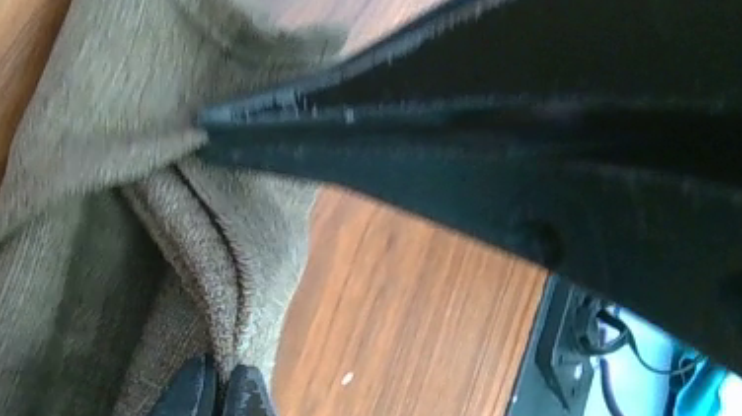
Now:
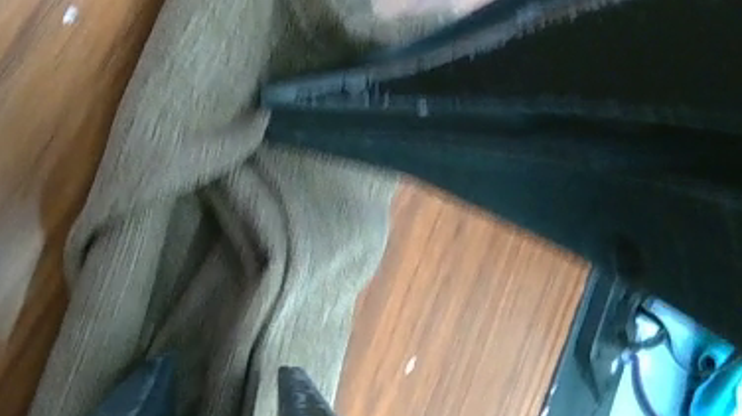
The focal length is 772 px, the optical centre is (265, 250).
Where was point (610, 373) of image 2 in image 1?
[575, 379]
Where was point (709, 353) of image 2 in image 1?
[687, 356]
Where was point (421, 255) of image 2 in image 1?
[350, 267]
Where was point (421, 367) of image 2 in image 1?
[360, 378]
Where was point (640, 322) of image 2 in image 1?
[604, 327]
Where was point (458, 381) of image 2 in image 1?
[405, 392]
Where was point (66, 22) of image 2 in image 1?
out of view
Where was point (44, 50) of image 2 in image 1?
out of view
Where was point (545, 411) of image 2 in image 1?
out of view
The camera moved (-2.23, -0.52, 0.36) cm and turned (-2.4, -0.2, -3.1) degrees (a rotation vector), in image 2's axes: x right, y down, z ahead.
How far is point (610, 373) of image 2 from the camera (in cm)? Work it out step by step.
Match in image 1: (575, 379)
Lens distortion: small
With the camera's turn undone = (575, 379) rotated by (2.4, 0.2, 3.1) degrees = (570, 363)
Disparity in x = 570 − 610 = -40 px
Pixels from centre = 570 − 265 = 305 px
Depth = (focal length × move right − pixels from centre × move ahead) / disparity = (772 × (-2.23) − 305 × 0.36) / (-40) = (-1721.56 − 109.8) / (-40) = -1831.36 / (-40) = 45.8 cm
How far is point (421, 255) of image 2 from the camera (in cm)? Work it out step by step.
Match in image 1: (350, 267)
Lens distortion: small
With the camera's turn undone = (350, 267) rotated by (2.4, 0.2, 3.1) degrees = (353, 239)
Disparity in x = 353 − 421 = -68 px
Pixels from centre = 353 − 265 = 88 px
Depth = (focal length × move right − pixels from centre × move ahead) / disparity = (772 × (-2.23) − 88 × 0.36) / (-68) = (-1721.56 − 31.68) / (-68) = -1753.24 / (-68) = 25.8 cm
